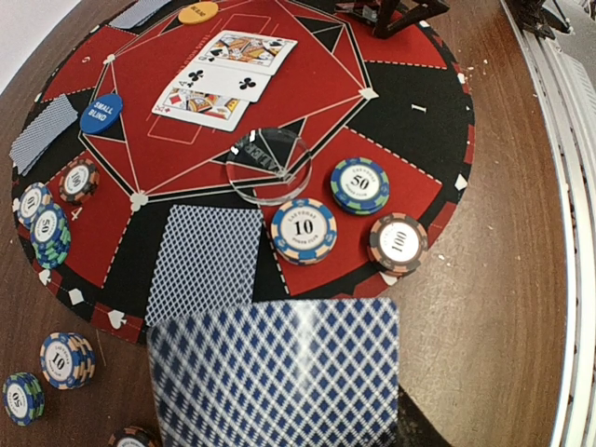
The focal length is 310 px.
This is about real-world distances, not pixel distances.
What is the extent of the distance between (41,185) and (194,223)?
6.30 inches

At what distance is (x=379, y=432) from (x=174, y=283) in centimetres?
16.5

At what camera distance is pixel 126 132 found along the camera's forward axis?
9.20 inches

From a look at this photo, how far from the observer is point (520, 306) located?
19.0cm

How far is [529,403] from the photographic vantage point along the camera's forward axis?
0.543ft

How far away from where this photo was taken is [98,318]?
0.598ft

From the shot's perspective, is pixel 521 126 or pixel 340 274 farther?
pixel 521 126

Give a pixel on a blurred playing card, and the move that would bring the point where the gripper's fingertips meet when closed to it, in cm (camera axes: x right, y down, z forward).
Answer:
(275, 372), offset (-0.7, -2.5, -3.6)

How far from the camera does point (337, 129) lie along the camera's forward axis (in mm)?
233

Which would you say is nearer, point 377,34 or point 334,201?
point 334,201

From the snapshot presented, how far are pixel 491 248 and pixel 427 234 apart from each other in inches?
2.13

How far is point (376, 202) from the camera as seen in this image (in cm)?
20.2

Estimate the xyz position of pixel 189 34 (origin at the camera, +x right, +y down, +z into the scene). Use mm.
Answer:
(-127, -215, 279)

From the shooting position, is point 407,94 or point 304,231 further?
point 407,94

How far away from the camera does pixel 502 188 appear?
22.2 centimetres

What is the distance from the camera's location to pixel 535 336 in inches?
7.18

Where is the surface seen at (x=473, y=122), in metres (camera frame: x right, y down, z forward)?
(0.149, -0.099, 0.242)

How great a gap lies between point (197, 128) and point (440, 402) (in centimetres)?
26.9
